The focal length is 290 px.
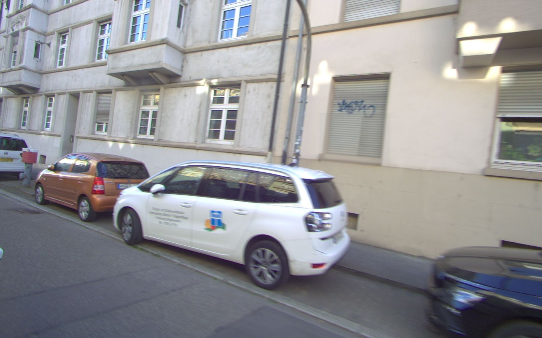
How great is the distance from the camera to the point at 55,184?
23.2 ft

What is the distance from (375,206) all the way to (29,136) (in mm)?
19319

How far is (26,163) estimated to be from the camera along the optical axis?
421 inches

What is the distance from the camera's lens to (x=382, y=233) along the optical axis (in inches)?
256

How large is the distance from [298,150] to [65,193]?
565 centimetres

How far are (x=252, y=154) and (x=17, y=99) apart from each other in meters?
18.4

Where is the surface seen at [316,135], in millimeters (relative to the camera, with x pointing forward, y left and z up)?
(7602, -1200, 856)

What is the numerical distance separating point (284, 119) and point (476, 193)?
4794 millimetres

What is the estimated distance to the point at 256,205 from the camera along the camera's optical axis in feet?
13.3

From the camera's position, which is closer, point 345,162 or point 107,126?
point 345,162

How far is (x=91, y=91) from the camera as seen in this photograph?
44.3 ft

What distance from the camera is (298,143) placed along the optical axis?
288 inches

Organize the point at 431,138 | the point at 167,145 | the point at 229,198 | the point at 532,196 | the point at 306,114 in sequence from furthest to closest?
the point at 167,145 → the point at 306,114 → the point at 431,138 → the point at 532,196 → the point at 229,198

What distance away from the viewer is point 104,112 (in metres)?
13.2

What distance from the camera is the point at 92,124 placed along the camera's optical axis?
13.4m

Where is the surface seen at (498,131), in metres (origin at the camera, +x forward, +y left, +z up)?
(5.85, -4.64, 0.73)

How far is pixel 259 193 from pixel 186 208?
1306 millimetres

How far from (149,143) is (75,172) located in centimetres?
415

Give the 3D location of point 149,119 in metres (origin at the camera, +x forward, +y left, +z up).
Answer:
(11.50, 4.81, 1.90)

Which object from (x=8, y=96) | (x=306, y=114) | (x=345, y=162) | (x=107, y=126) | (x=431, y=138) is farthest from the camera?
(x=8, y=96)

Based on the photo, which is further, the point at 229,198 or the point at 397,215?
the point at 397,215

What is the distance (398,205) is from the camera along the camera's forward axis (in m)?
6.43

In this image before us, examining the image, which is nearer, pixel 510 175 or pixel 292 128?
pixel 510 175
